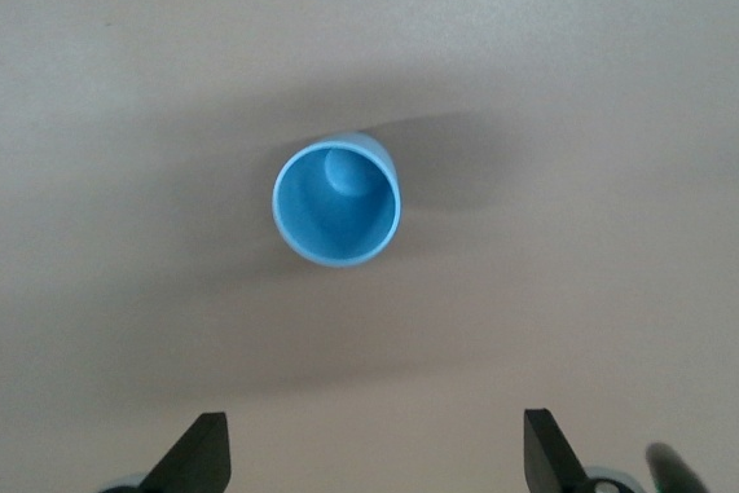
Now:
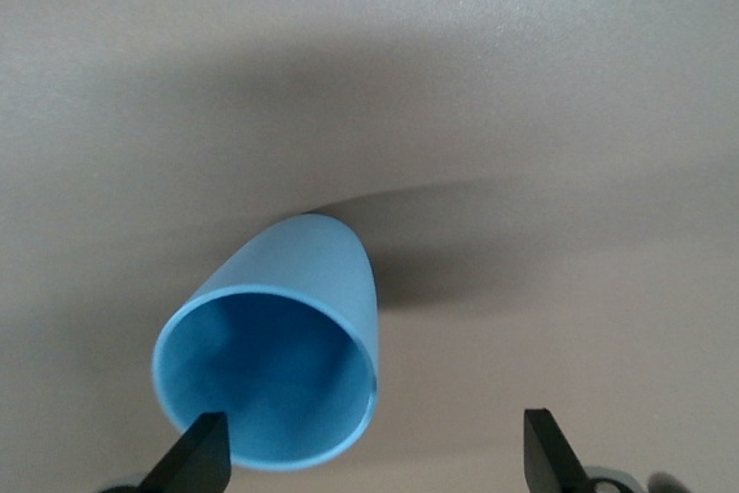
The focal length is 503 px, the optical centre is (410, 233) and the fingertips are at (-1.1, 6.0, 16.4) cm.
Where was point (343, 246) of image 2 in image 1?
[381, 148]
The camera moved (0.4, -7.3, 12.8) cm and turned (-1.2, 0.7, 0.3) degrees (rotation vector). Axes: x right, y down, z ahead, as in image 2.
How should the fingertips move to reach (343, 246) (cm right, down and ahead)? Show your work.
Match in image 1: (381, 148)
Lens distortion: small
Corrected for the turn = (381, 148) rotated by (1.2, -0.7, -0.3) degrees = (374, 137)
Shift in y = 137 - 246 = -109 px
Pixels from centre = 137 - 233 = -96 px
Depth = (focal length * move down - pixels from centre * move ahead) / shift = (503 * (-7.3) - (-96) * 12.8) / (-109) = (-3671.9 - (-1228.8)) / (-109) = -2443.1 / (-109) = 22.4 cm
Right of the camera = (x - centre x) * depth / focal length = (343 - 410) * 22.4 / 503 = -3.0 cm
Down from the camera = (y - centre y) * depth / focal length = (246 - 233) * 22.4 / 503 = 0.6 cm
Offset = (right, down, depth) - fingertips = (-3.0, 0.6, 22.4) - (-1.1, 6.0, 16.4) = (-1.9, -5.4, 6.0) cm
Would the fingertips close on that exact spot? no
